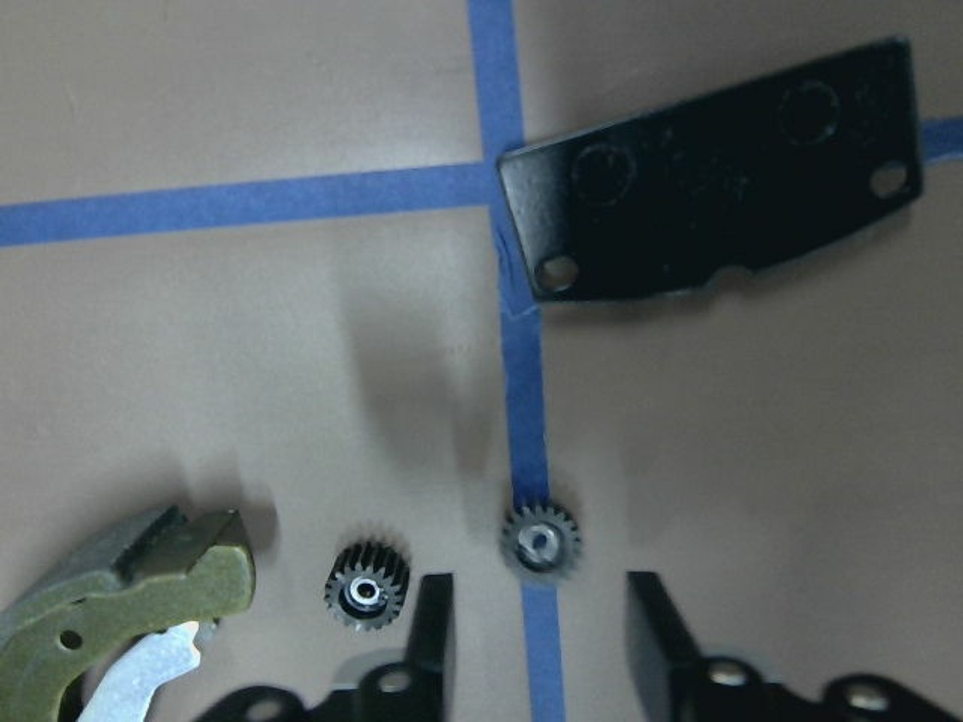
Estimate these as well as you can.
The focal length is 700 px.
will need to grip the gear @ column 366, row 587, how wide is it
[cm]
2.1 cm
The gear @ column 366, row 587 is how far from the camera in cm?
19.1 cm
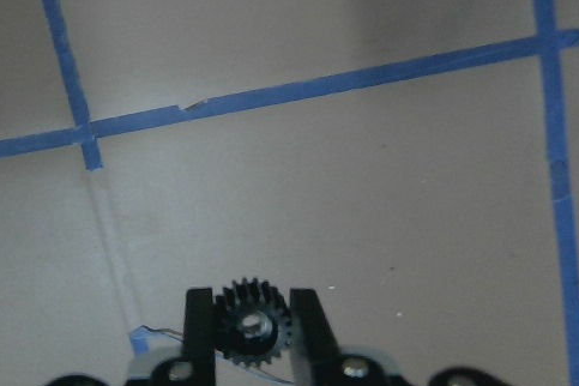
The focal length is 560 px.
The gear is how far from the camera in cm?
14.1 cm
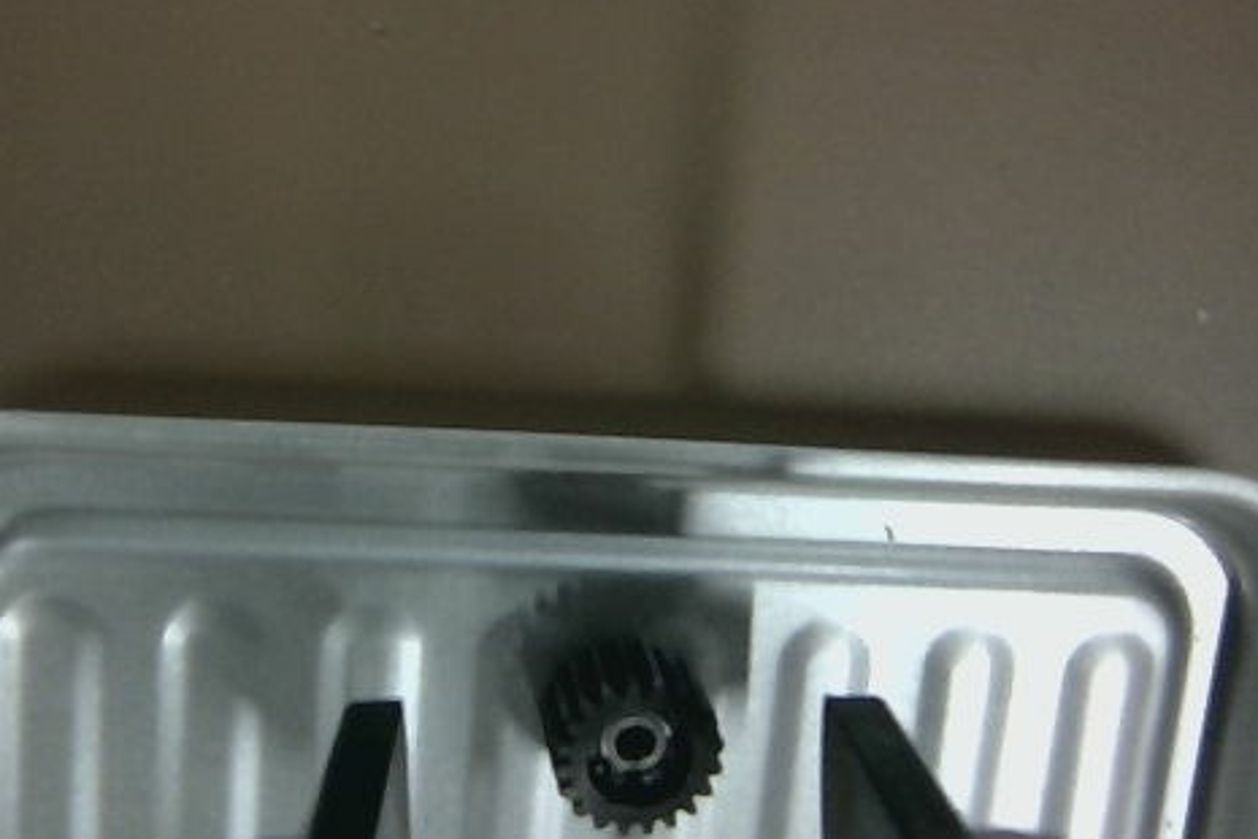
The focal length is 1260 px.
The ribbed silver tray is how far from the camera in cm?
15.9 cm
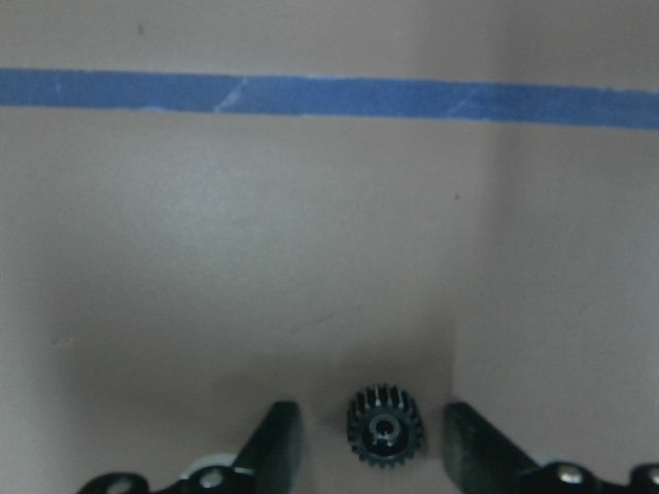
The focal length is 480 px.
The gear is how far from the camera in cm?
13.9 cm
